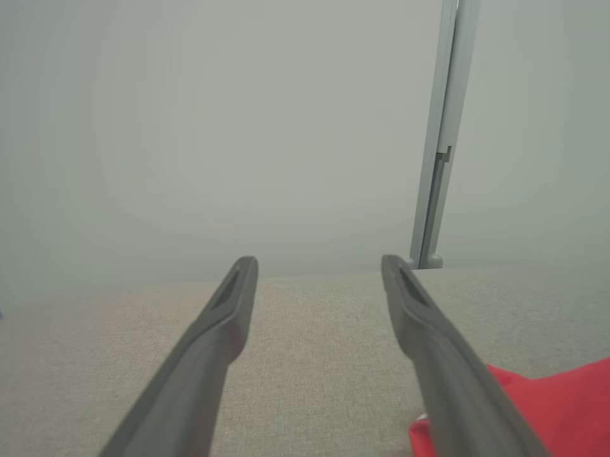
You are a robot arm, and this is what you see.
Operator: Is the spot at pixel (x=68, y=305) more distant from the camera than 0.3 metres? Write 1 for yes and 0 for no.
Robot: 1
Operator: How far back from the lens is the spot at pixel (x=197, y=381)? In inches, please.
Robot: 2.4 inches.
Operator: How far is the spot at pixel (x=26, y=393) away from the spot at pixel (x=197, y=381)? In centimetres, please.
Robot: 30.9 centimetres.
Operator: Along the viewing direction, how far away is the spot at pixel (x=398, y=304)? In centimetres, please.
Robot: 8.5 centimetres.
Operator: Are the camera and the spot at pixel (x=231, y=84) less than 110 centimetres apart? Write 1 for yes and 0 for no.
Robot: 1
